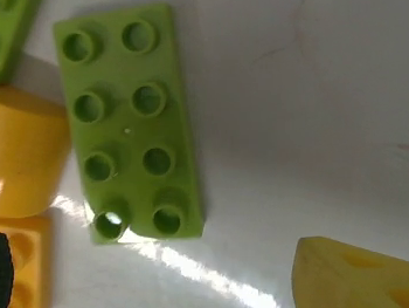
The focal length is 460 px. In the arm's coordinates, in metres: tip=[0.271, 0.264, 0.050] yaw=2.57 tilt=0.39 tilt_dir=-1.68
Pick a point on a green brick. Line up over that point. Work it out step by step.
Green brick: at (130, 122)
Spot straight below the gripper: (169, 206)
Offset right in the image ~ -0.010 m
Offset up in the image ~ 0.022 m
Image right, in the arm's axes = (cos(yaw), sin(yaw)) = (cos(2.57), sin(2.57)) = (-0.841, 0.541)
Image up, in the arm's axes = (-sin(yaw), cos(yaw)) = (-0.541, -0.841)
Move = offset right * image right + offset up * image up = -0.010 * (-0.841, 0.541) + 0.022 * (-0.541, -0.841) = (-0.003, -0.024) m
Goal = tip + move = (0.271, 0.264) + (-0.003, -0.024) = (0.268, 0.240) m
Distance to move = sqrt((-0.003)**2 + (-0.024)**2) = 0.024 m
Lined up to begin with (within 0.02 m)? 0.024 >= 0.02, so no
